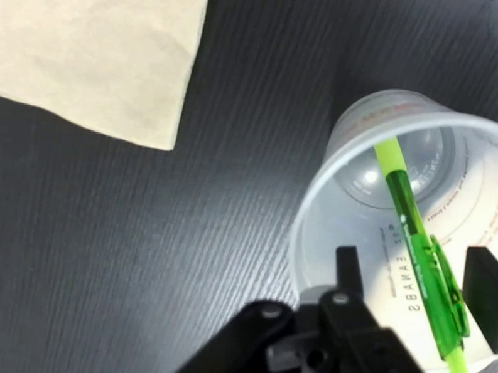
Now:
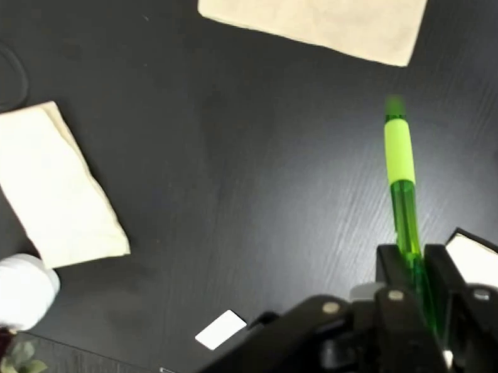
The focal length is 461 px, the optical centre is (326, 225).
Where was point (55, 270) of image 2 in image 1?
out of view
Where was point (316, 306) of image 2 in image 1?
on the gripper
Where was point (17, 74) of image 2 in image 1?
out of view
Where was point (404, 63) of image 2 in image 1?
[168, 147]
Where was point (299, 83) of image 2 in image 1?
[13, 160]
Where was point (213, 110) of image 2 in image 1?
out of view
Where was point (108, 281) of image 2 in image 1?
out of view
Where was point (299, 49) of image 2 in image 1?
[3, 111]
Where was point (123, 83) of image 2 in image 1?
out of view
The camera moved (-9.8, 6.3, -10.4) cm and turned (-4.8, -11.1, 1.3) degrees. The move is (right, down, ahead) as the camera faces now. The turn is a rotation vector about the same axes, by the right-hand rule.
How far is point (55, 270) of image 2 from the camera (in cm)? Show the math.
Match in image 1: out of view, so can't triangulate
Depth by eye ≈ 53.6 cm
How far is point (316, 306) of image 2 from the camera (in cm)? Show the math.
Match in image 1: it moves with the camera, so can't triangulate
Depth by eye ≈ 12.0 cm
